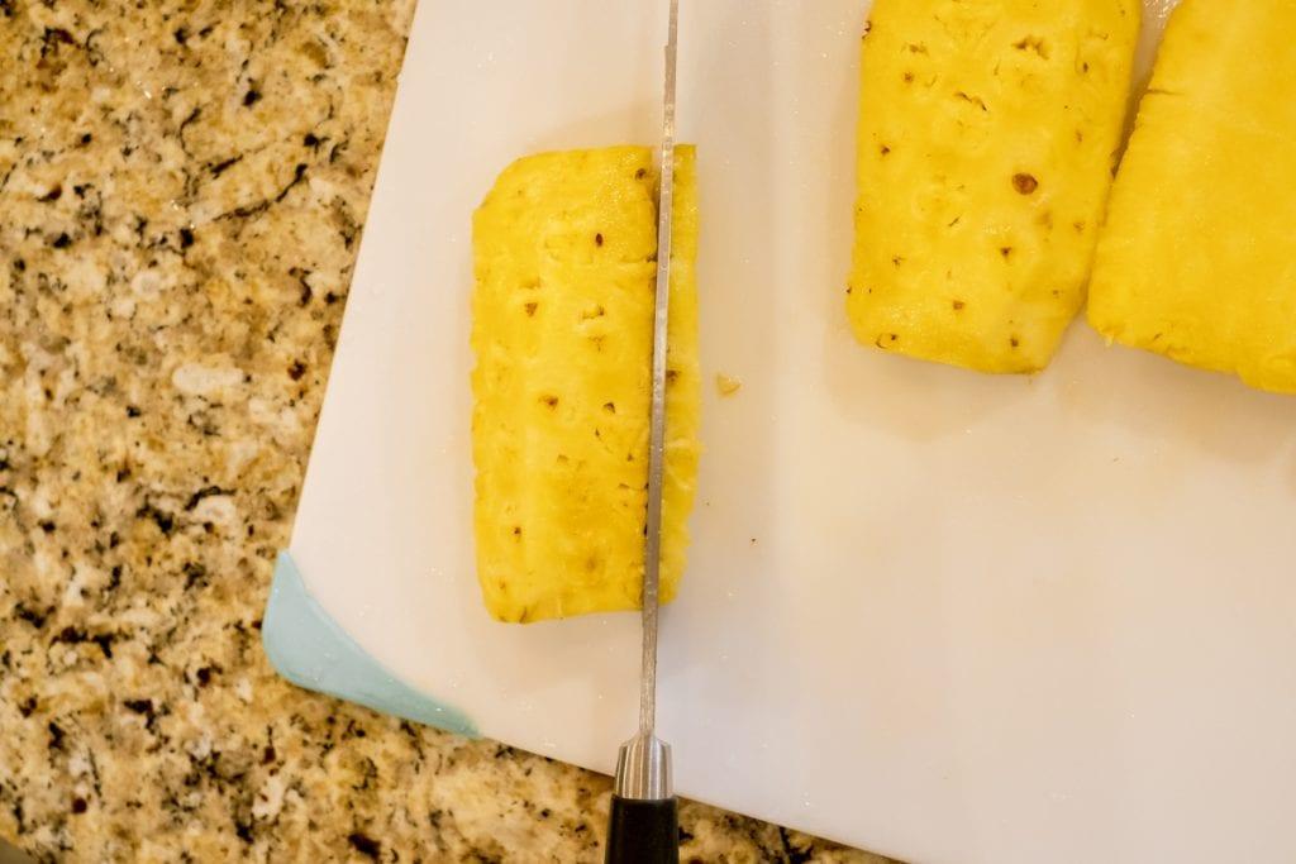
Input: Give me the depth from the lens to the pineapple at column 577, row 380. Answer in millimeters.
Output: I'd estimate 338 mm.
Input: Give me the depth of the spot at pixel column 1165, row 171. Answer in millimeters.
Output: I'd estimate 317 mm.
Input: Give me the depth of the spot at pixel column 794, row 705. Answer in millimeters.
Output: I'd estimate 344 mm.
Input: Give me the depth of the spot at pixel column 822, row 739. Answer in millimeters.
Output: I'd estimate 341 mm.
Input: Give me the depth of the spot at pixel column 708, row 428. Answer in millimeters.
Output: I'd estimate 359 mm.
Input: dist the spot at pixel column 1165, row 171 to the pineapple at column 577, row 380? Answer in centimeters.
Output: Around 15.2 cm.
